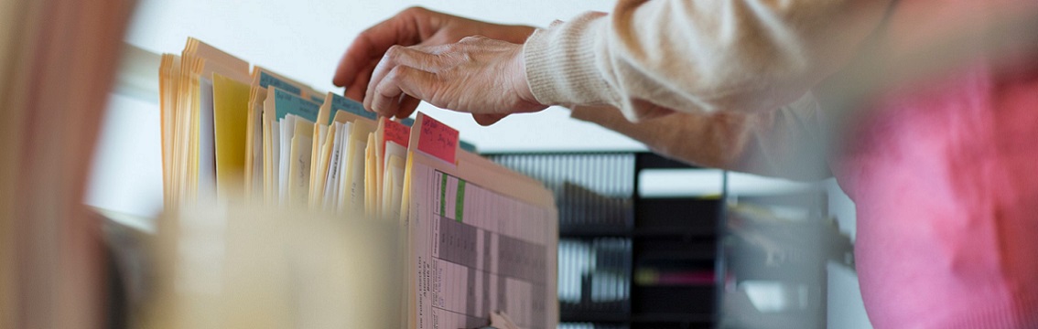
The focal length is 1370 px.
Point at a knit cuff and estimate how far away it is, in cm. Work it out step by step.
Location: (567, 63)
Endpoints: (565, 23), (570, 105)
Span in the image = √((570 - 565)² + (105 - 23)²) = 82 px
Real span ≈ 7.0 cm
Distance = focal length · real span / span in the image = 1370 · 7.0 / 82 = 117.0 cm
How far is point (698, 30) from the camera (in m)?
1.083
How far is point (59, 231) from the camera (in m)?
0.871
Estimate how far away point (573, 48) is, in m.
1.155
